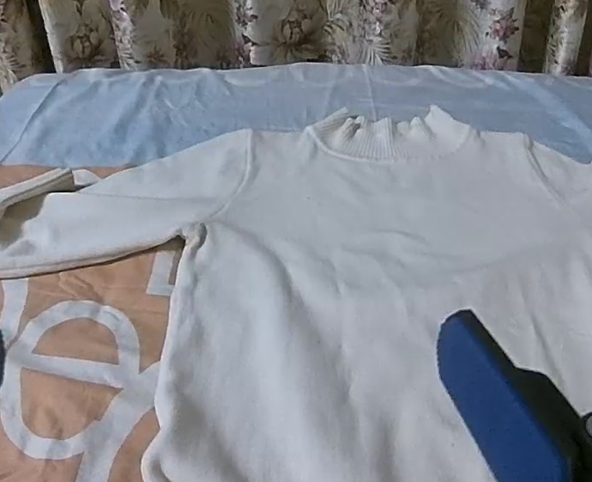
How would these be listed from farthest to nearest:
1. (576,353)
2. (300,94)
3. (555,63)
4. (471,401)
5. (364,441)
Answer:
(555,63) → (300,94) → (576,353) → (364,441) → (471,401)

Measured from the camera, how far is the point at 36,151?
56.6cm

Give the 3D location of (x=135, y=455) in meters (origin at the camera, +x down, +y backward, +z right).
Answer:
(0.142, -0.312, -0.098)

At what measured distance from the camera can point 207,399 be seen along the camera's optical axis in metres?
0.346

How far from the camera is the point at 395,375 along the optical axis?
35.6 cm

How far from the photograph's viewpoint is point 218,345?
37.8 centimetres

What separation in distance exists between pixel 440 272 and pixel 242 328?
16.7cm

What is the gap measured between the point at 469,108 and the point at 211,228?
371mm

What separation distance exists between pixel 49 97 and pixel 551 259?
2.109ft

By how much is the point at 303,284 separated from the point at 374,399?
0.117 metres

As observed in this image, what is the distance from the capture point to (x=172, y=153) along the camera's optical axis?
0.563 meters

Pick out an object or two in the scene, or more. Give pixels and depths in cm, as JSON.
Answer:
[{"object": "cream knit sweater", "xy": [389, 283], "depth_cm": 41.9}, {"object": "peach-and-white lettered cloth", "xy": [45, 369], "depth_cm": 35.3}]

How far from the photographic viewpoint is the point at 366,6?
0.800 metres

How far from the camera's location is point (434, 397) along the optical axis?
34.1 centimetres

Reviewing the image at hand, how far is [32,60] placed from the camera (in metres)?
0.860

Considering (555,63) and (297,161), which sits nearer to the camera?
(297,161)

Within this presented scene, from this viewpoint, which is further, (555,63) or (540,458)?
(555,63)

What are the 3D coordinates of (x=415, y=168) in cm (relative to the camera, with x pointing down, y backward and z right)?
(-7.2, -53.4, 12.5)
